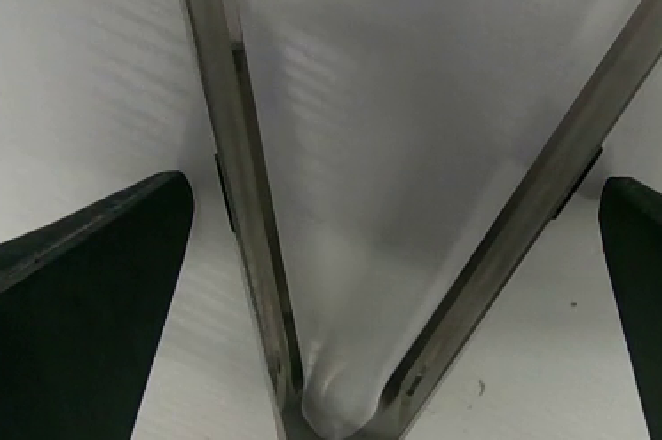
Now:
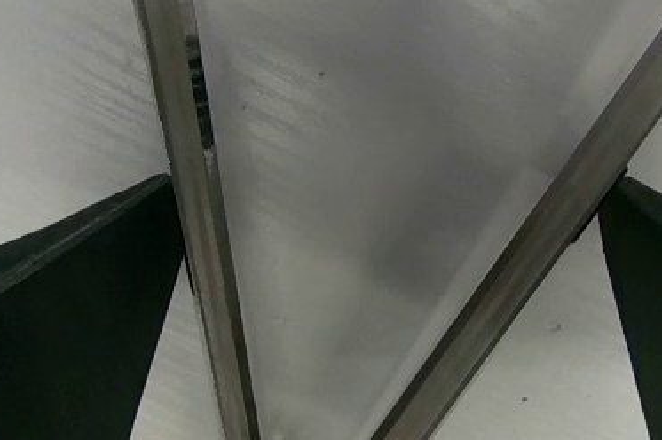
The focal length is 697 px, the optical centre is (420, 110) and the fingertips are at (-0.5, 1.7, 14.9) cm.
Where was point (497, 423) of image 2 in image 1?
[543, 331]
